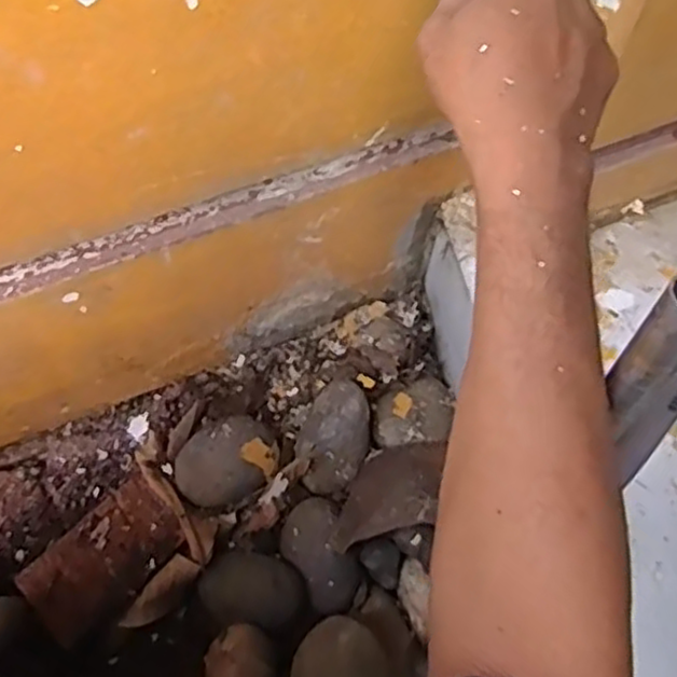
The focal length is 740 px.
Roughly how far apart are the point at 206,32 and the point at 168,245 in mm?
216

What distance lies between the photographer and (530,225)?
31.9cm

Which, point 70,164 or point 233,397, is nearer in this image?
point 70,164

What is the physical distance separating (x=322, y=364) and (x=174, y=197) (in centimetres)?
33.4

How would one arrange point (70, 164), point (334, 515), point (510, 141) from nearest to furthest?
1. point (510, 141)
2. point (70, 164)
3. point (334, 515)

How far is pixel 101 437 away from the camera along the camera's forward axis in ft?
2.70

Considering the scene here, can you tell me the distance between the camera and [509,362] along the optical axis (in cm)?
32.7

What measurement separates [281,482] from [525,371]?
47.6cm

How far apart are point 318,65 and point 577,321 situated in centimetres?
28.9

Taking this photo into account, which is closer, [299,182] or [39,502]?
[299,182]

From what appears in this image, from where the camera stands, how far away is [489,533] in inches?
13.02

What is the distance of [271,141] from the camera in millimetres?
565

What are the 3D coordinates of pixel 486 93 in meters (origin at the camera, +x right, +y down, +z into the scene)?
(0.066, -0.110, 0.326)

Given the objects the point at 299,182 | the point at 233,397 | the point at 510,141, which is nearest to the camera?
the point at 510,141

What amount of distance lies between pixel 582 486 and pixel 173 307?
0.47m

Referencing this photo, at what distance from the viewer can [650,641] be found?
58.1 centimetres

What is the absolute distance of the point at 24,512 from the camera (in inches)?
30.77

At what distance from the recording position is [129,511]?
752 mm

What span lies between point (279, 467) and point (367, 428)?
0.327ft

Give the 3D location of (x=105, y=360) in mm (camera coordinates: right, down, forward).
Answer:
(-236, 20, 738)

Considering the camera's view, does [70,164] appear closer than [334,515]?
Yes

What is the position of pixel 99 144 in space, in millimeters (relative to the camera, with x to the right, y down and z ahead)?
(-165, -134, 488)

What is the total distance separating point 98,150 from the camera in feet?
1.61
